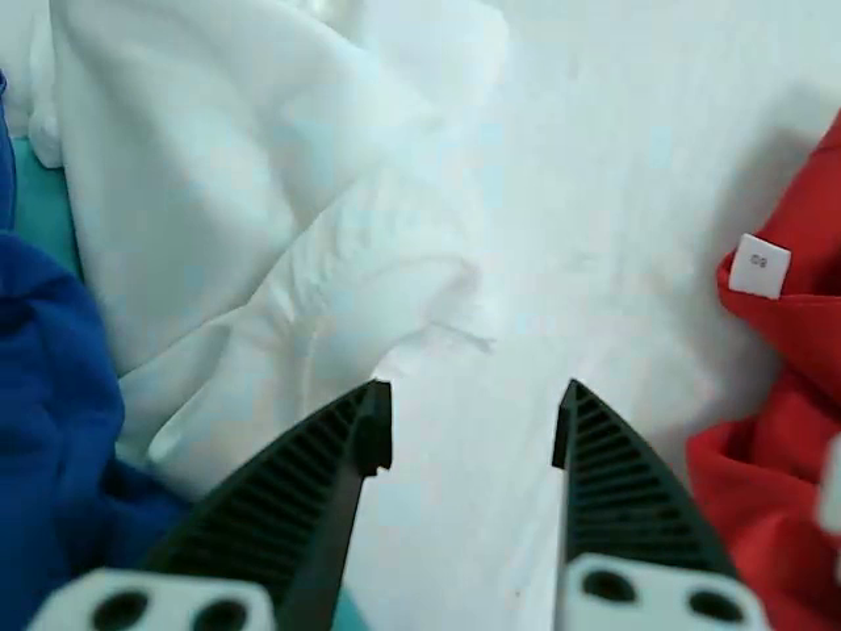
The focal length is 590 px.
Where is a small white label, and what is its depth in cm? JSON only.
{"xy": [760, 266], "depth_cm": 18.1}
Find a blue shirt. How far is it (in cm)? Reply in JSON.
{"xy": [53, 395], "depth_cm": 15.8}
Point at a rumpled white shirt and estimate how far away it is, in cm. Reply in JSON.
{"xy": [263, 196], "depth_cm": 16.7}
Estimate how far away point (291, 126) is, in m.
0.166
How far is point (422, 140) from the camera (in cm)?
17.1
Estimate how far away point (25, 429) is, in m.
0.148
